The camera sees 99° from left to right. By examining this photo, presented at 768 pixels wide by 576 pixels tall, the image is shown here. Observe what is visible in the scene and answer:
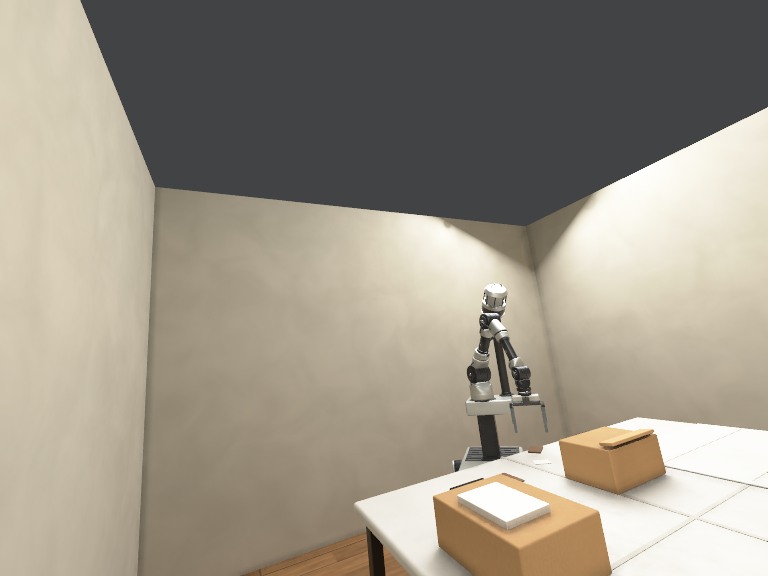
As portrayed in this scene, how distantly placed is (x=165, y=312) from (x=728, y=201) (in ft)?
13.148

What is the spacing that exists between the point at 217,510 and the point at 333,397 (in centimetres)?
98.6

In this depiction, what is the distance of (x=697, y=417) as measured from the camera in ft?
8.188

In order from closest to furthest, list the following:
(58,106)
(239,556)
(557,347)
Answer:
1. (58,106)
2. (239,556)
3. (557,347)

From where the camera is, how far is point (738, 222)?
7.516 feet

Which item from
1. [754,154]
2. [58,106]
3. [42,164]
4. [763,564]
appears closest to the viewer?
[763,564]

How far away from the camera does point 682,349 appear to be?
2.577 metres

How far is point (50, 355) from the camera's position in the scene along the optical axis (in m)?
0.968

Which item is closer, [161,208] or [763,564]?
[763,564]

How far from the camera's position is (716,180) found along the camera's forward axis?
239.4cm

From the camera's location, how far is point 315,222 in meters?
2.809

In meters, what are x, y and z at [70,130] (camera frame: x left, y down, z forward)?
(1.049, -0.527, 1.096)

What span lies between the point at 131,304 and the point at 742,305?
3.888 meters

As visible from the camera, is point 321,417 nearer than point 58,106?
No

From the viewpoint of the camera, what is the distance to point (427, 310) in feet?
10.108

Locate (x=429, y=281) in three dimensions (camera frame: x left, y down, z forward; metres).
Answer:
(-0.440, -0.063, 3.166)

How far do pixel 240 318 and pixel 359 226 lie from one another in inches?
50.41

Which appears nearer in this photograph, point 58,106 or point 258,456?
point 58,106

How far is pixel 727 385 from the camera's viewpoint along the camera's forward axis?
7.692 feet

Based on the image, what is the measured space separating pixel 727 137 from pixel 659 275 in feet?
3.460

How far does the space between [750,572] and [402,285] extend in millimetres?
2488

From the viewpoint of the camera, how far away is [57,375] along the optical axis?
1007 mm

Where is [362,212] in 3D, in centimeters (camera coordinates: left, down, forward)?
(19.9, -69.8, 302.8)
